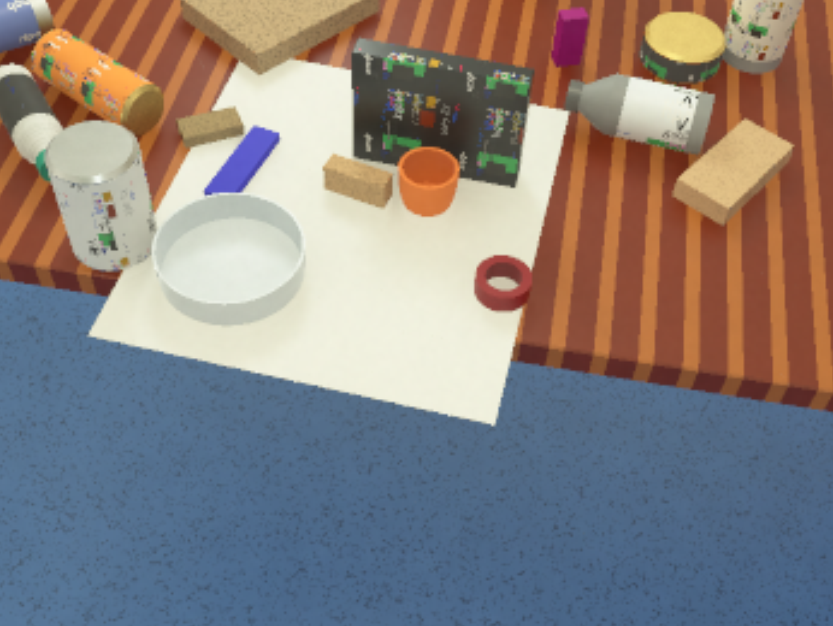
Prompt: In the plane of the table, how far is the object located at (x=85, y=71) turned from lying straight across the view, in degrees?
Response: 39

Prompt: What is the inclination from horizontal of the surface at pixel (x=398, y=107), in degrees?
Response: 90

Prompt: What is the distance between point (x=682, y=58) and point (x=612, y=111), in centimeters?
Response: 12.9

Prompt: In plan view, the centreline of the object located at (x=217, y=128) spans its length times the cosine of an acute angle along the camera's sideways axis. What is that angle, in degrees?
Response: 22

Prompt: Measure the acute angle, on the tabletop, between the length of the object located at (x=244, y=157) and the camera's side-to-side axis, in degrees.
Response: 68

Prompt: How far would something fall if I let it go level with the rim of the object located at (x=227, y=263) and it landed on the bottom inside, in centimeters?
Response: 2.8

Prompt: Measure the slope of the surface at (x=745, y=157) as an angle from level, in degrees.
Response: 0

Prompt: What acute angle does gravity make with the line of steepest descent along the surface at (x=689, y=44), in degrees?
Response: 89

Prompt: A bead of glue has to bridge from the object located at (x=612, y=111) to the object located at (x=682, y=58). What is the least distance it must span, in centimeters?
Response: 5.9

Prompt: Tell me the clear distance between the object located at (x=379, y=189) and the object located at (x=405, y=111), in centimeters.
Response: 3.0

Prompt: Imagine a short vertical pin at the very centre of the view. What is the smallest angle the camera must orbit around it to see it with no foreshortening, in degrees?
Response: 50

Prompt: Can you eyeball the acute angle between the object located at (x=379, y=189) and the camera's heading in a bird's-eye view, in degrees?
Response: 69

